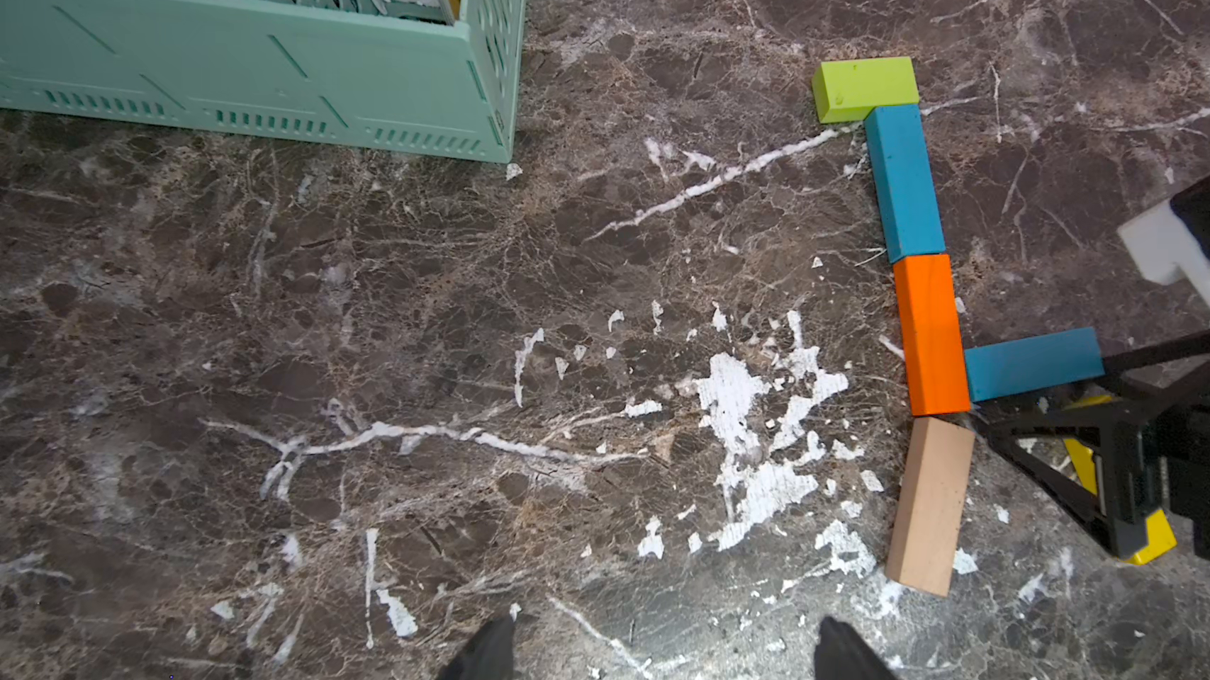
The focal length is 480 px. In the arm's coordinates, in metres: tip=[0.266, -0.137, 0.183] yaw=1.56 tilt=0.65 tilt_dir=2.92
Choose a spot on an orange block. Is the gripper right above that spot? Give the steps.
Orange block: pixel (933, 346)
Where the gripper would land: (617, 531)
Offset right in the image: about 0.182 m
Offset up in the image: about 0.097 m
Image right, in the arm's axes = (cos(yaw), sin(yaw)) = (cos(1.56), sin(1.56)) = (0.011, 1.000)
Image up, in the arm's axes = (-sin(yaw), cos(yaw)) = (-1.000, 0.011)
Move = offset right * image right + offset up * image up = 0.182 * (0.011, 1.000) + 0.097 * (-1.000, 0.011) = (-0.095, 0.183) m
New position = tip + move = (0.266, -0.137) + (-0.095, 0.183) = (0.171, 0.046) m
Distance to move = sqrt((-0.095)^2 + 0.183^2) = 0.206 m
Lined up (within 0.02 m)? 0.206 >= 0.02, so no
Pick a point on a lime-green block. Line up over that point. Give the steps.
Lime-green block: pixel (862, 86)
Where the gripper would land: (617, 531)
Offset right in the image: about 0.146 m
Offset up in the image: about 0.248 m
Image right, in the arm's axes = (cos(yaw), sin(yaw)) = (cos(1.56), sin(1.56)) = (0.011, 1.000)
Image up, in the arm's axes = (-sin(yaw), cos(yaw)) = (-1.000, 0.011)
Move = offset right * image right + offset up * image up = 0.146 * (0.011, 1.000) + 0.248 * (-1.000, 0.011) = (-0.246, 0.149) m
New position = tip + move = (0.266, -0.137) + (-0.246, 0.149) = (0.020, 0.012) m
Distance to move = sqrt((-0.246)^2 + 0.149^2) = 0.288 m
Lined up to begin with (within 0.02 m)? 0.288 >= 0.02, so no
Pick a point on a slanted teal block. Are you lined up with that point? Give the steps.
Slanted teal block: pixel (909, 212)
Where the gripper would land: (617, 531)
Offset right in the image: about 0.172 m
Offset up in the image: about 0.173 m
Image right, in the arm's axes = (cos(yaw), sin(yaw)) = (cos(1.56), sin(1.56)) = (0.011, 1.000)
Image up, in the arm's axes = (-sin(yaw), cos(yaw)) = (-1.000, 0.011)
Move = offset right * image right + offset up * image up = 0.172 * (0.011, 1.000) + 0.173 * (-1.000, 0.011) = (-0.171, 0.174) m
New position = tip + move = (0.266, -0.137) + (-0.171, 0.174) = (0.095, 0.037) m
Distance to move = sqrt((-0.171)^2 + 0.174^2) = 0.244 m
Lined up (within 0.02 m)? 0.244 >= 0.02, so no
